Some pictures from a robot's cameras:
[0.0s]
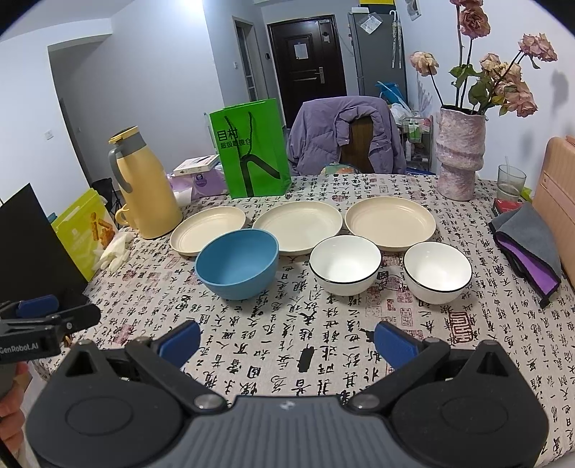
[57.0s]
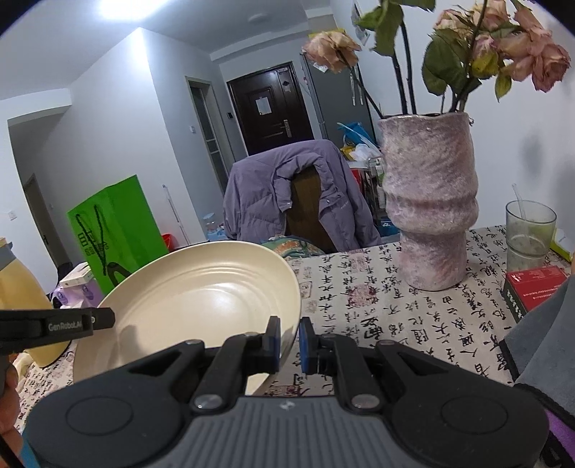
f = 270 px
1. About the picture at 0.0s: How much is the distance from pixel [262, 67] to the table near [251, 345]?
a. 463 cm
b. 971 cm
a.
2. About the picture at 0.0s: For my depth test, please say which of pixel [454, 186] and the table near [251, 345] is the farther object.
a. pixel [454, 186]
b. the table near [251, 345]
a.
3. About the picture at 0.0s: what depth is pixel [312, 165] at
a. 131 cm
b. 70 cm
a.
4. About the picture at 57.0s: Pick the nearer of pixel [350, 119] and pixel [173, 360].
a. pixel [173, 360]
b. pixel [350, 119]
a.
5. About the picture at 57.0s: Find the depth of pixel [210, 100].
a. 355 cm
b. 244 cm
a.
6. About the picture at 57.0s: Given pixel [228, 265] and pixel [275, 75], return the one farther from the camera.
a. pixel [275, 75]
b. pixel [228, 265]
a.
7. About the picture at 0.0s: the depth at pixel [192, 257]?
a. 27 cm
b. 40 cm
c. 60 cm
c.
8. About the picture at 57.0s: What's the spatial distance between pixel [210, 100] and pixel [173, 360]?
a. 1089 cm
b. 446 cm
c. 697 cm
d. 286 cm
b.
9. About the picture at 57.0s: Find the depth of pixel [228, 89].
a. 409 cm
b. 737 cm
a.
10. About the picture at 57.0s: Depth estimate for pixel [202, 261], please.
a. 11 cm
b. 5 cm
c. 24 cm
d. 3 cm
c.
